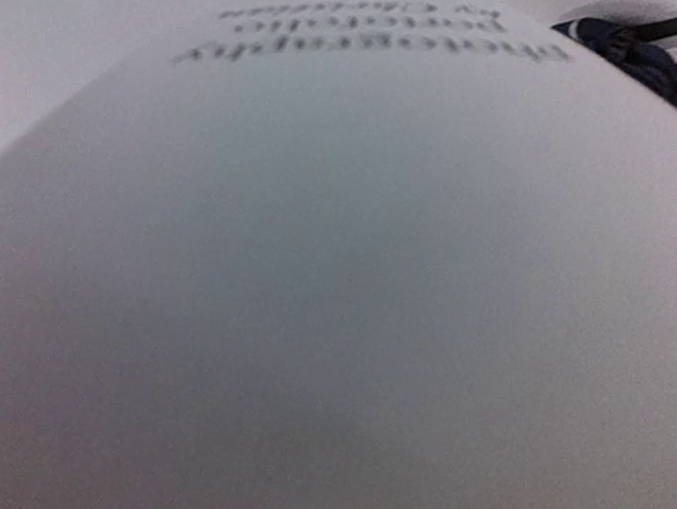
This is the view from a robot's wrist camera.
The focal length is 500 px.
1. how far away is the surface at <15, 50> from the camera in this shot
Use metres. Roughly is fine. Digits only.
0.72
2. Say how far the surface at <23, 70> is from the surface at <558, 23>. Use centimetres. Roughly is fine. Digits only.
88
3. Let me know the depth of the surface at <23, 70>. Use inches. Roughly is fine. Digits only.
29
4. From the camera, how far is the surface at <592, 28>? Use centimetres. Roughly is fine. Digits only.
49
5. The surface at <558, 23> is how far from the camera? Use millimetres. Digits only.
583
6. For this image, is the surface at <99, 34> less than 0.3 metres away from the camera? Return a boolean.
False
